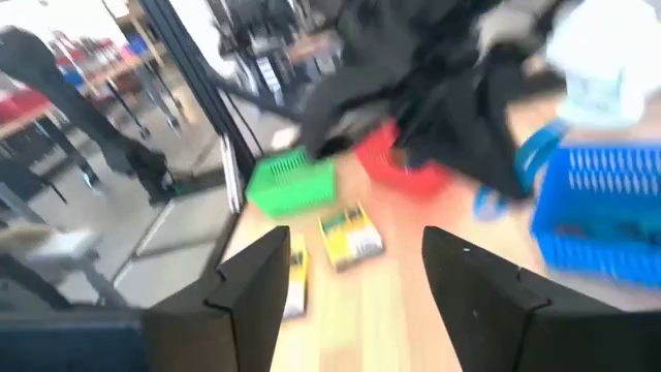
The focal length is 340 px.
<question>To centre the blue plastic tray at (597, 213) in view, should the wrist camera pan right or left?</question>
<answer>Right</answer>
<question>With sorted(objs, key=lambda o: o.x), would the blue plastic tray at (597, 213) appear before or after a detection at the image's centre column?</question>
<answer>After</answer>
